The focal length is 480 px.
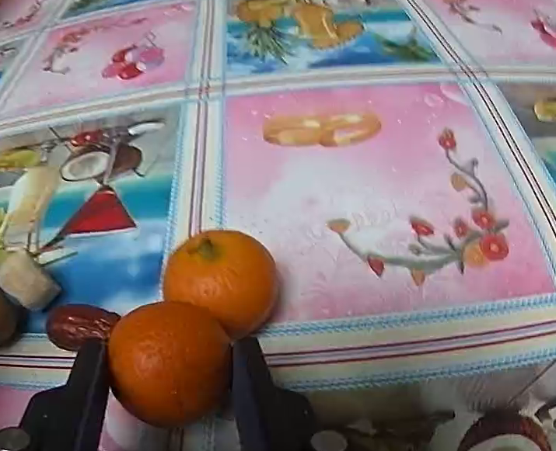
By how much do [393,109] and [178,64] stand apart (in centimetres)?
12.8

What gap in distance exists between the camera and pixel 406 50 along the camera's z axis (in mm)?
261

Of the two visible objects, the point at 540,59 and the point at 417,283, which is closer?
the point at 417,283

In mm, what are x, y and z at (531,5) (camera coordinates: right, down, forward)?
(208, -166, 308)

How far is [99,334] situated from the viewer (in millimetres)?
141

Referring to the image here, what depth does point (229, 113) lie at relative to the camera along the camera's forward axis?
230mm

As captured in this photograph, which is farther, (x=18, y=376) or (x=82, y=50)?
(x=82, y=50)

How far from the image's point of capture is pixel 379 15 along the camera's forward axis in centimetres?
29.3

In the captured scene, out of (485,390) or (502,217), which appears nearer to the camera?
(485,390)

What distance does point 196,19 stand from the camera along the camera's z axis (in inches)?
12.32

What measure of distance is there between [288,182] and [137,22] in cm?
21.3

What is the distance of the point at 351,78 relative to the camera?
0.244m

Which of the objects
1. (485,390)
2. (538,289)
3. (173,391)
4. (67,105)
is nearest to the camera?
(173,391)

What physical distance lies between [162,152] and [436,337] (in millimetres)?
143

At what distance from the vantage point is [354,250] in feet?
0.563

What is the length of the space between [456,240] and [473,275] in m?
0.016

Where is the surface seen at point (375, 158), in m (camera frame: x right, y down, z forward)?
(0.042, -0.028, 0.202)

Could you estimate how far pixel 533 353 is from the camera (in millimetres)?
139

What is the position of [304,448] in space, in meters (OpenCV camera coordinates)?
(0.006, 0.040, 0.081)

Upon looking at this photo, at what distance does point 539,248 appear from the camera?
0.544 feet

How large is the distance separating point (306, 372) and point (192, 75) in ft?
0.597

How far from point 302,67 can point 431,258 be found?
136mm

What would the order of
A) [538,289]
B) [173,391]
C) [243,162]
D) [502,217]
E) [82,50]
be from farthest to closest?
1. [82,50]
2. [243,162]
3. [502,217]
4. [538,289]
5. [173,391]
